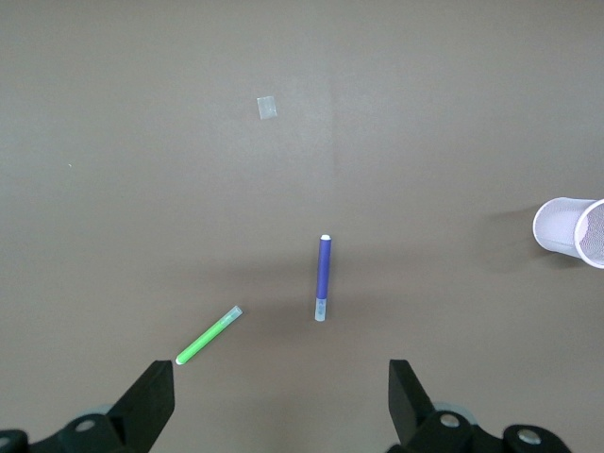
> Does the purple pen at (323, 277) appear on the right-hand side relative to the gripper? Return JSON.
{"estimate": true}
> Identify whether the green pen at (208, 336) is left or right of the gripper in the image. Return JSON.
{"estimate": "left"}
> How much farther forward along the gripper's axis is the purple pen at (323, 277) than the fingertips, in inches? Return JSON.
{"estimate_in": 14.9}
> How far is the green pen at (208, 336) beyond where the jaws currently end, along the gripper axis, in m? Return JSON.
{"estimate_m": 0.386}
